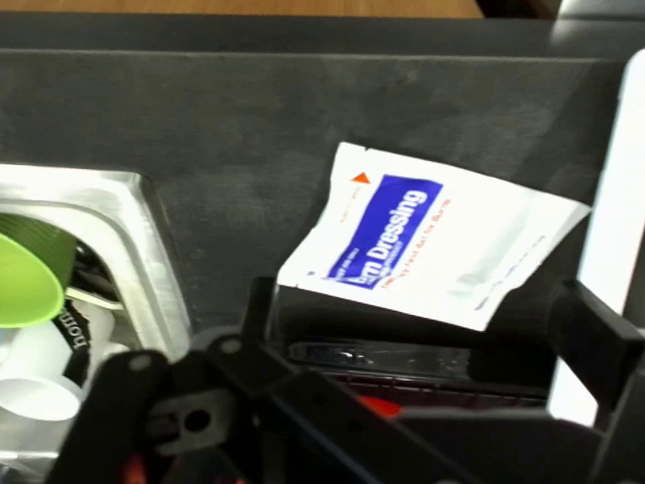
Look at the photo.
- How far is pixel (628, 144) from me, looking through this camera? Use centimetres. No need to be exact. Just the number.
= 18
- Pick the farther one: pixel (64, 66) or pixel (207, 239).
= pixel (207, 239)
- Has the dark counter at pixel (249, 120) got more than 50 centimetres of space between it and the camera?
= No.
- What's the depth of pixel (600, 161) in this frame? Use centimetres. No need to be exact. Just the number.
= 23
- So how far away from us is pixel (635, 101) in this picture? Use centimetres. No need to be exact. Just the number.
= 18
- What's the depth of pixel (451, 23) in this frame? Use centimetres. No need to be exact. Just the number.
= 21
- Check whether the distance from the camera to pixel (165, 92) exceeds 10 centimetres.
= Yes.
